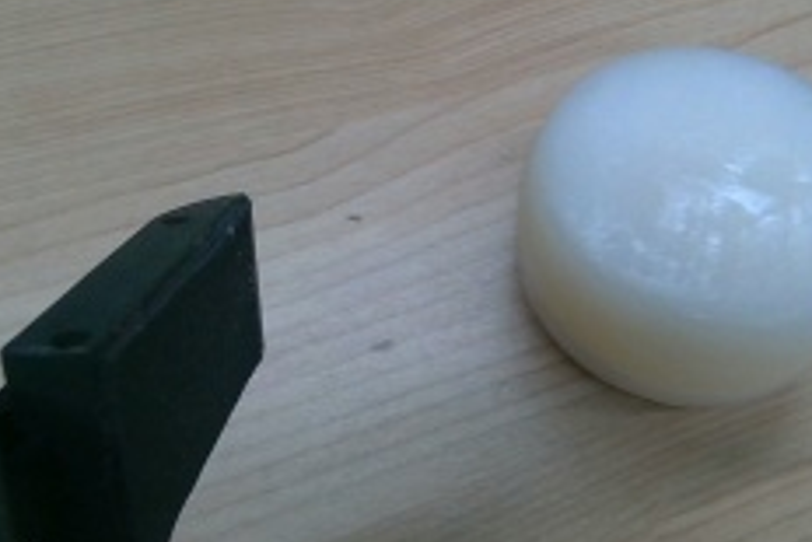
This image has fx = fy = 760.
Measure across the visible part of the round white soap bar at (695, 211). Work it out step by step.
True size ≈ 6.6 cm
Edge pixels: (630, 391), (751, 59)
Size in the image = √((751 - 630)² + (391 - 59)²) = 353 px
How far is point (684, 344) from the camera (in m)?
0.12
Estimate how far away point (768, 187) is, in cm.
12.8
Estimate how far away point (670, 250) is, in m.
0.12
